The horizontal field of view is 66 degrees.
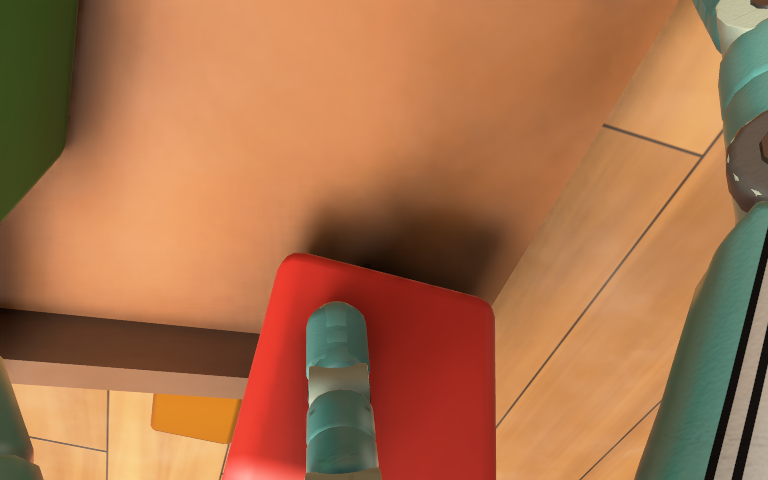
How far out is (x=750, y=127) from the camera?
0.074 m

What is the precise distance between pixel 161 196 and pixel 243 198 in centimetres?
2.9

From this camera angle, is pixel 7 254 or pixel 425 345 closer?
pixel 425 345

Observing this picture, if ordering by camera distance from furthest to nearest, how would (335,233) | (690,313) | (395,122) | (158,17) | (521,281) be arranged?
(521,281), (335,233), (395,122), (158,17), (690,313)

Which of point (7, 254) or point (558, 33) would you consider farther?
point (7, 254)

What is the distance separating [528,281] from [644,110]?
3.92 inches

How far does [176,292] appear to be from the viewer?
0.250 m

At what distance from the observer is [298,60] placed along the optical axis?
0.617ft

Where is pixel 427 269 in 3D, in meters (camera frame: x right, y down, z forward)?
(0.019, 0.013, 0.258)

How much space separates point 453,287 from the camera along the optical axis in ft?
0.880

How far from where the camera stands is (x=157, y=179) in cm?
21.1

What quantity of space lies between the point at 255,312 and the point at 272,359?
9.1 cm

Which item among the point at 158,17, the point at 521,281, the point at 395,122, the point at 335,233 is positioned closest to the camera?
the point at 158,17

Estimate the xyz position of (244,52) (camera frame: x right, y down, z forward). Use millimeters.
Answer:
(-43, -58, 184)

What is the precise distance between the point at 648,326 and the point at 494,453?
17.0cm

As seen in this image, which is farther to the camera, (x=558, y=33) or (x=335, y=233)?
(x=335, y=233)

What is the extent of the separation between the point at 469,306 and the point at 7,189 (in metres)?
0.145

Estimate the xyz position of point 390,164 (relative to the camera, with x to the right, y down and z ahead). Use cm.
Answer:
(0.2, -2.8, 21.9)

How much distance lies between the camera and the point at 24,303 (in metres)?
0.244

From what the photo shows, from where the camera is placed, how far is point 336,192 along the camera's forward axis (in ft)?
0.737

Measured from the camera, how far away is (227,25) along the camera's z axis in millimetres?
178

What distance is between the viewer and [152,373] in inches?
9.62

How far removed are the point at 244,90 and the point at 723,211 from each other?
0.699ft
